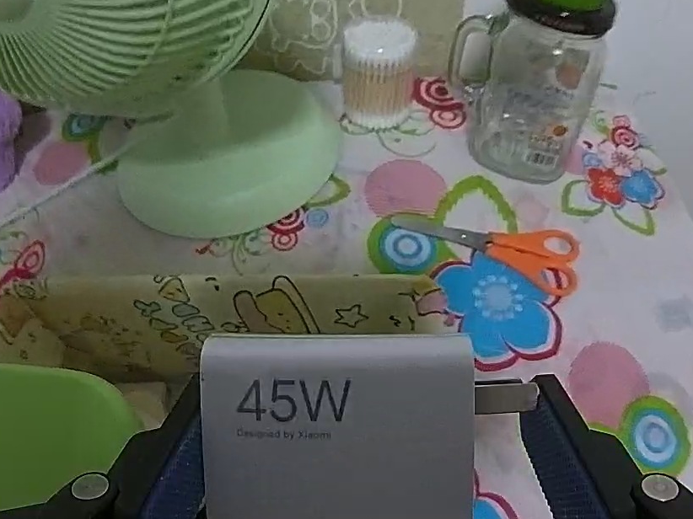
Question: Measure the width of the cotton-swab jar at (377, 47) from the image. Tell me briefly.
Answer: Around 2.1 in across.

Question: Calculate the distance from the yellow cartoon-print fabric box at (119, 329) to the cotton-swab jar at (377, 47). Tell me briefly.
Answer: Somewhere around 9.8 in.

Question: If you measured from the camera, would the yellow cartoon-print fabric box at (119, 329) or the cotton-swab jar at (377, 47) be closer? Tell me briefly.
Answer: Going with the yellow cartoon-print fabric box.

